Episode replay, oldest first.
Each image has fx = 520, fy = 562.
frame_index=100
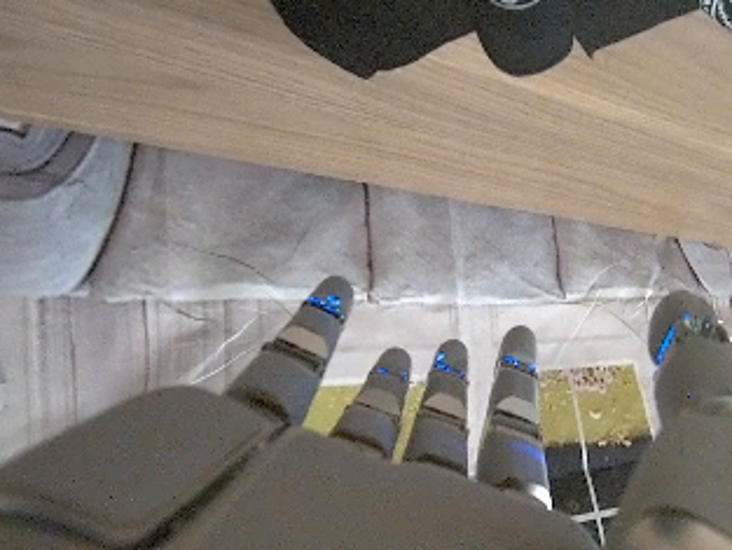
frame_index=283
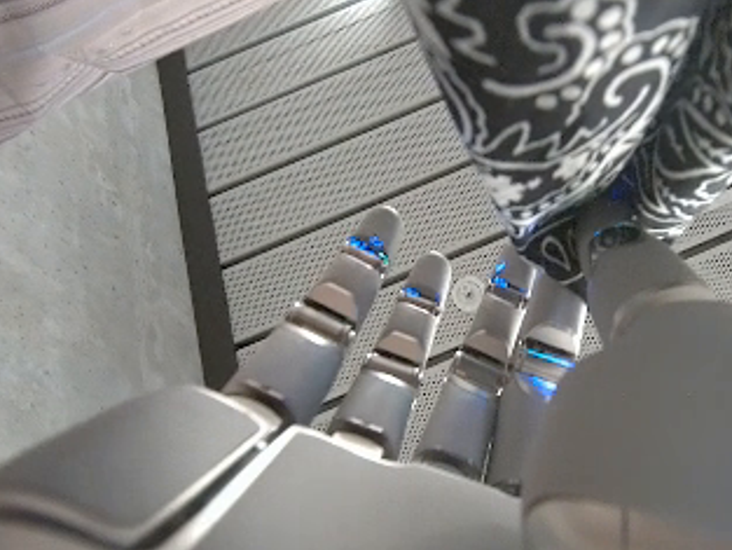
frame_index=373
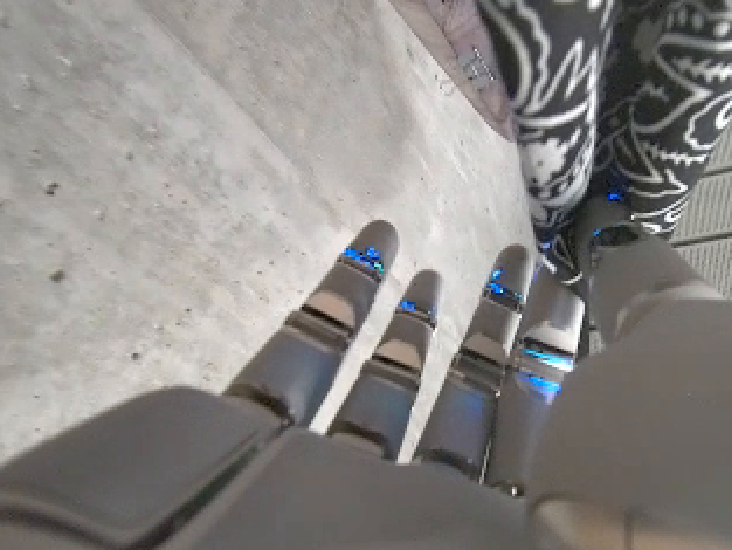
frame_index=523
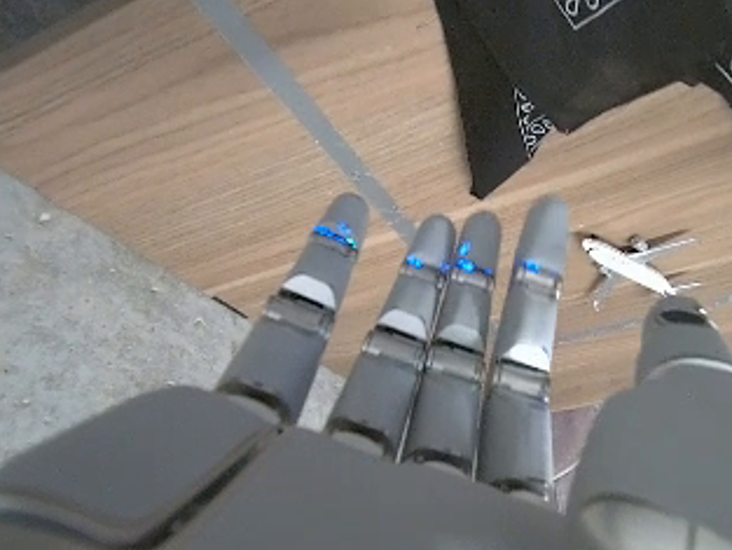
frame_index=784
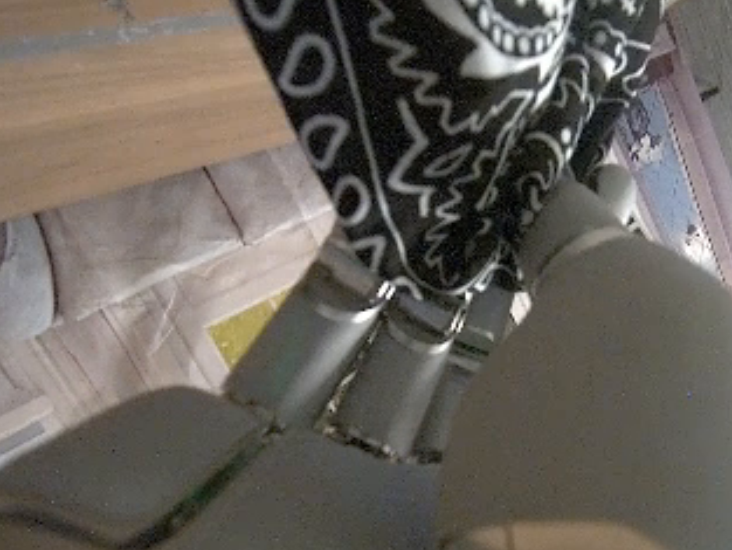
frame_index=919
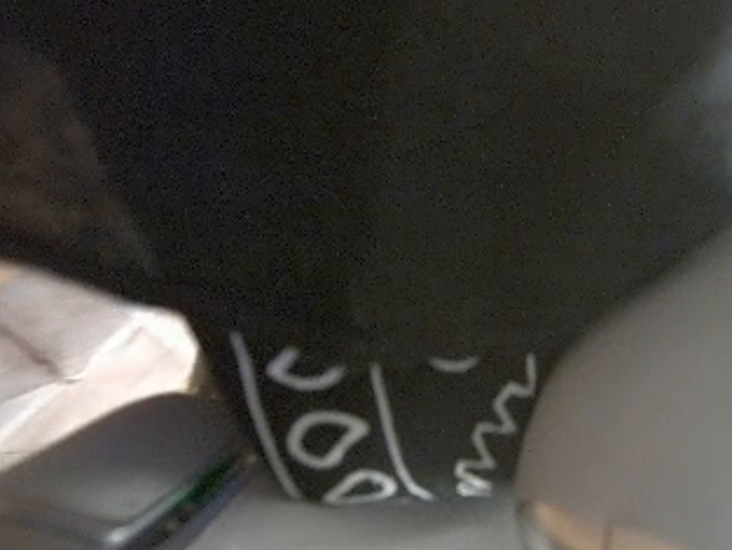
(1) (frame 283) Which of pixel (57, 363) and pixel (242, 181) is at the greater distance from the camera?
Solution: Pixel (242, 181).
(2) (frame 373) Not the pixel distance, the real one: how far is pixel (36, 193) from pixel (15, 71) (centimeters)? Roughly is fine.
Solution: About 7 centimeters.
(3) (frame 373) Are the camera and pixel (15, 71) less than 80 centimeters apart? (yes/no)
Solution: Yes.
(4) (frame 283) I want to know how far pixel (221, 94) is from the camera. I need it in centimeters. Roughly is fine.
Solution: About 159 centimeters.
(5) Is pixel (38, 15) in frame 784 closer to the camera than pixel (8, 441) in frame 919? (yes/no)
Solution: Yes.
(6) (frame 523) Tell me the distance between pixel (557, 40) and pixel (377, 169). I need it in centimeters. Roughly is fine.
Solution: About 17 centimeters.
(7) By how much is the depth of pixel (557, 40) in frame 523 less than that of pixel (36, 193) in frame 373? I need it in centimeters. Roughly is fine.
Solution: 16 centimeters.
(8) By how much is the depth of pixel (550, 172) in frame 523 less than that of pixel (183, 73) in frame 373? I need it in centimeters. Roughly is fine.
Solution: 13 centimeters.
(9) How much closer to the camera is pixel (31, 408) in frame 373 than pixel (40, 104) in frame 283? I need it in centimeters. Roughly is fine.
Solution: 18 centimeters.
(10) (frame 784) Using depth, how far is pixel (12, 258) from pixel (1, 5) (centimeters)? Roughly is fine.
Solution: About 33 centimeters.
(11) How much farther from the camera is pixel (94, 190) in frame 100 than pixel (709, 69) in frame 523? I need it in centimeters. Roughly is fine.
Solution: 21 centimeters.
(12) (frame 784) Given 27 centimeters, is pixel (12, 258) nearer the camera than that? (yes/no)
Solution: No.
